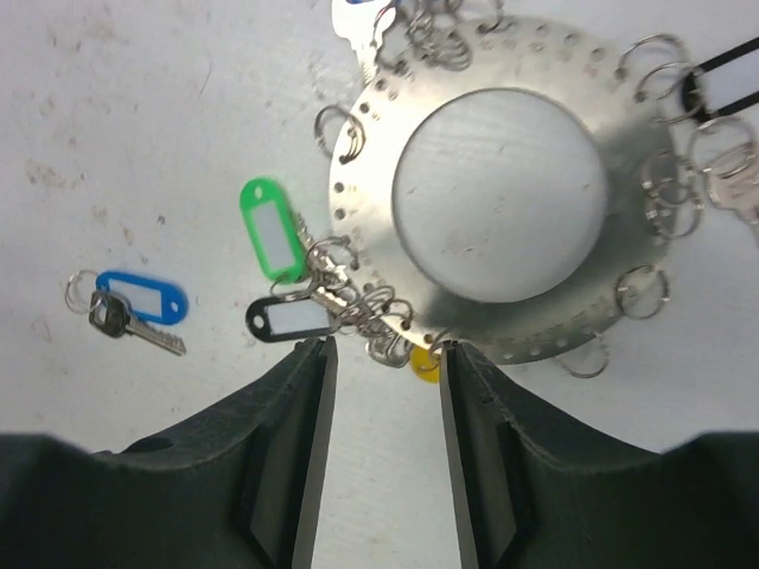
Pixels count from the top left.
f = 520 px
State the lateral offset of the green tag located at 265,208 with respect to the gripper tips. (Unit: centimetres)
5.6 to the left
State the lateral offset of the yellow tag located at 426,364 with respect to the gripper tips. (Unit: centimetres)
1.7 to the right
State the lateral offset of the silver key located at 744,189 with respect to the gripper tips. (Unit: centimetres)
13.7 to the right
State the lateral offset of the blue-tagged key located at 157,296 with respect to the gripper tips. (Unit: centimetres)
11.3 to the left
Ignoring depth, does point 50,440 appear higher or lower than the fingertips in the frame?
lower
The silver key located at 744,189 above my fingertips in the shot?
yes
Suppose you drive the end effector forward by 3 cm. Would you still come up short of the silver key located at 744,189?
yes
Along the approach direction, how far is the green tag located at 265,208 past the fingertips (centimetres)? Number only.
9.3
